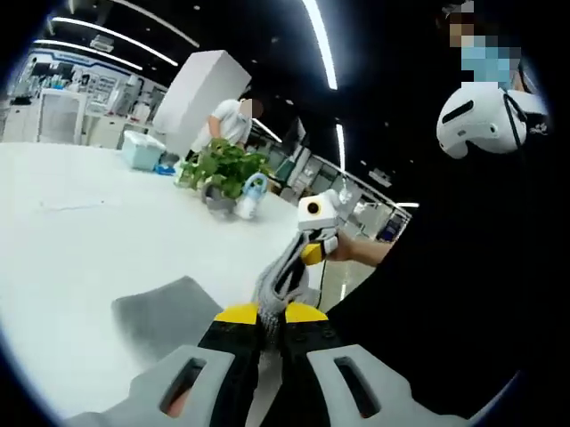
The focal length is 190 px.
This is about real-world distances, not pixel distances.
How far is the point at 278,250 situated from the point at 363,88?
2.872 meters

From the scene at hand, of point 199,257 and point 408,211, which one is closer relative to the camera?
point 199,257

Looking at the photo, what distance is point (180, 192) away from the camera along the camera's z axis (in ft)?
2.338

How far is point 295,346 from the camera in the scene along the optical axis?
62 mm

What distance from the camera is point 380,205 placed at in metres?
5.400

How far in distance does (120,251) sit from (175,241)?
15.9 cm

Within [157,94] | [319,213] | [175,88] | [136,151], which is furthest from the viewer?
[157,94]

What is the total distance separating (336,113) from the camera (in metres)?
3.336

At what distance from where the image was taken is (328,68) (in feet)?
5.976

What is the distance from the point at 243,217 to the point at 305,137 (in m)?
1.757

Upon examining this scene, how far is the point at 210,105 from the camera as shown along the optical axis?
9.462 feet

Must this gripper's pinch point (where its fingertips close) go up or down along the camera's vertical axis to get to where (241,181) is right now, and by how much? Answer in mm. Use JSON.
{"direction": "up", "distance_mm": 196}

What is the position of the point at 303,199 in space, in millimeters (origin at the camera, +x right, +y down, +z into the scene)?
(49, -32, 359)

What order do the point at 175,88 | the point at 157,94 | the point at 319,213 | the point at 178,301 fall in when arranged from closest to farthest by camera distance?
the point at 178,301 → the point at 319,213 → the point at 175,88 → the point at 157,94

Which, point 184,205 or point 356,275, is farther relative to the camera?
point 356,275

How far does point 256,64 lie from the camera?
8.956 ft

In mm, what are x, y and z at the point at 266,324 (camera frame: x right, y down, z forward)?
(-6, 59, 91)

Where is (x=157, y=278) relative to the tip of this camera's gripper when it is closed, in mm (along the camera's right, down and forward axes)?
(-221, 66, 161)

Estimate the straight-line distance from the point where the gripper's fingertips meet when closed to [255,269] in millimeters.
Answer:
398

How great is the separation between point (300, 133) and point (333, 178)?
159.43 inches

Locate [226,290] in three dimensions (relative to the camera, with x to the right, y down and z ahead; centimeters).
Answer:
(-10.9, 15.8, 37.2)

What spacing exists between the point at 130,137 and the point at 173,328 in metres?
0.848

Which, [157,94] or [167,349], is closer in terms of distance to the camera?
[167,349]

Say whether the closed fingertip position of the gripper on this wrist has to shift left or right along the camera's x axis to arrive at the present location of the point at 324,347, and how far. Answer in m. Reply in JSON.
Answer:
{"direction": "right", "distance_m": 0.021}

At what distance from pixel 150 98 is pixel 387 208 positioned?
26.571 ft

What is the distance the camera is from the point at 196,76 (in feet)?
8.074

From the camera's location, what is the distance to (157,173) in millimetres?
753
